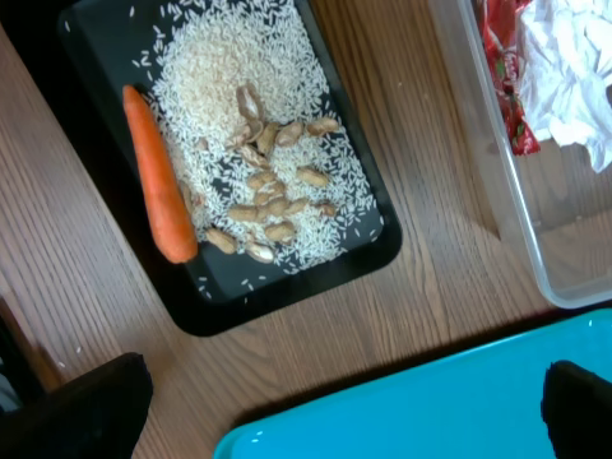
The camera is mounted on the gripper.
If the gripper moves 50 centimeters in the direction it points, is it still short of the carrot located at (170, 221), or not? No.
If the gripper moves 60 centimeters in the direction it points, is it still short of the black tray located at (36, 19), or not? No.
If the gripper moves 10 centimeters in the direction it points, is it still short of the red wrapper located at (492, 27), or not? Yes.
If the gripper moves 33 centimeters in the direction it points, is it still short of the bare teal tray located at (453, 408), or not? No.
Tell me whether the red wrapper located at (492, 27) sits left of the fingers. No.
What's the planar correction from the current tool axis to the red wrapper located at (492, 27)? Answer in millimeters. Right: 96 millimeters / up: 73 millimeters.
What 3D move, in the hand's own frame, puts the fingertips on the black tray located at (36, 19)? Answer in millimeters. Left: 217 millimeters / up: 79 millimeters / forward: 249 millimeters.
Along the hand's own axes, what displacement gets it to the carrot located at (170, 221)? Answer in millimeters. Left: 133 millimeters / down: 57 millimeters / forward: 209 millimeters.
